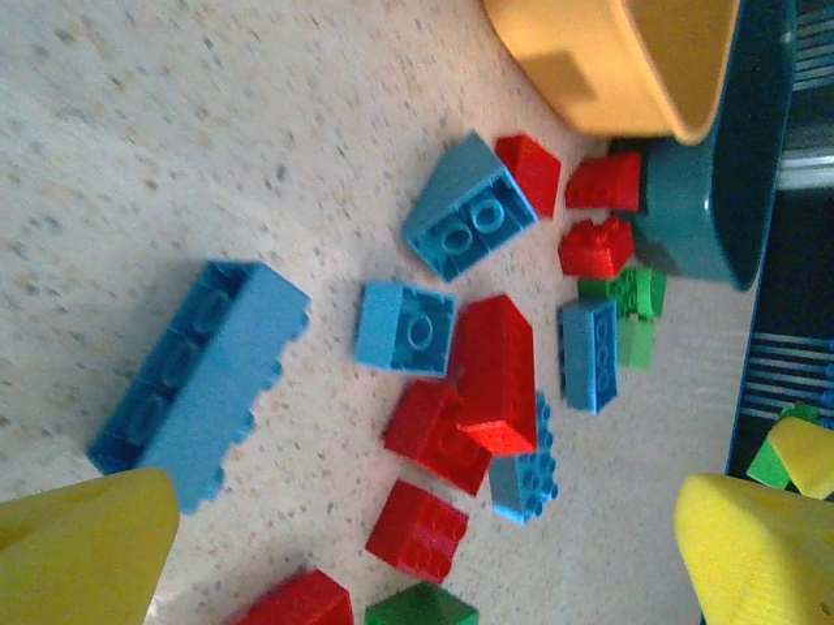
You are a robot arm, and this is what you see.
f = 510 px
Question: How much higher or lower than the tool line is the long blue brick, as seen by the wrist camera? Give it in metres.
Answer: Move 0.003 meters up.

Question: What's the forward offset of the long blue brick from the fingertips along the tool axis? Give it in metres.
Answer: I'd say 0.032 meters.

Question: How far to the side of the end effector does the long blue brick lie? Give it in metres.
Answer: I'd say 0.055 meters left.

